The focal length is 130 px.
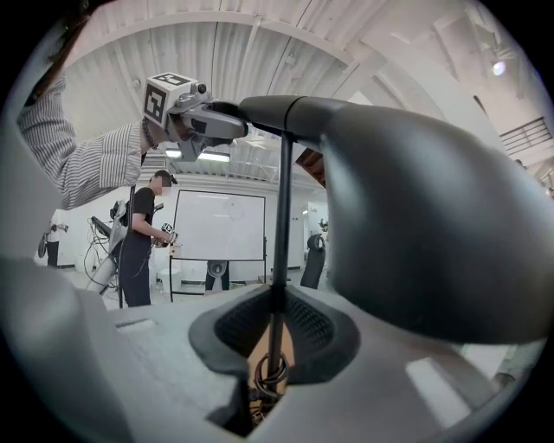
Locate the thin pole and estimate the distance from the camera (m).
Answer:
(281,217), 0.106 m

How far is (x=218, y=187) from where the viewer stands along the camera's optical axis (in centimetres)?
328.6

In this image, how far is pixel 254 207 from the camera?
1847 millimetres

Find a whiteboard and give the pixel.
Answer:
(221, 226)

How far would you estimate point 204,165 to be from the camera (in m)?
2.959

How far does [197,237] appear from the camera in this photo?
1.499 metres

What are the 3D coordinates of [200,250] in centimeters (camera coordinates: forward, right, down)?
(147.4, -96.9, 37.6)

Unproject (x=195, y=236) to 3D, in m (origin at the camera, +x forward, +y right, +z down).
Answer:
(1.488, -1.046, 0.205)

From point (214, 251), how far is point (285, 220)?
169.4cm

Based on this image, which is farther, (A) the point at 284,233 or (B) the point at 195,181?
(B) the point at 195,181

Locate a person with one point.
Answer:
(139,234)

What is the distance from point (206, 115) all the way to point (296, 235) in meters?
3.841

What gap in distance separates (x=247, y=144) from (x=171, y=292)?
261.0cm

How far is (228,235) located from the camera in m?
1.654

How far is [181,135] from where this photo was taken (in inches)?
6.47

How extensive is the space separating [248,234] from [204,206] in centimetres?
70.7

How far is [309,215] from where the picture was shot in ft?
12.778

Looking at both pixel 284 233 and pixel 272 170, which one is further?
pixel 272 170

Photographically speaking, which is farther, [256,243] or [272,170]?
[272,170]

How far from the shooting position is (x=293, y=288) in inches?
3.93
